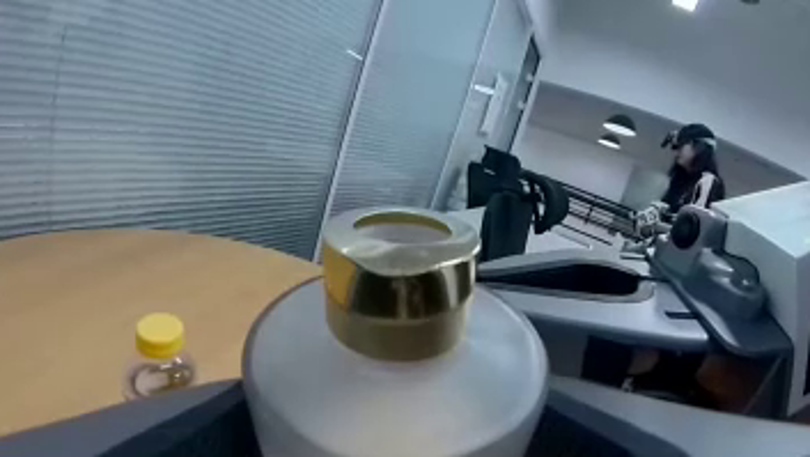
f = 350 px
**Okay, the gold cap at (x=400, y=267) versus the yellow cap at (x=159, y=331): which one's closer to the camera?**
the gold cap

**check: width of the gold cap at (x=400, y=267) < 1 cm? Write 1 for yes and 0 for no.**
0

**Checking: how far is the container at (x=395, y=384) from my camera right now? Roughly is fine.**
7 cm

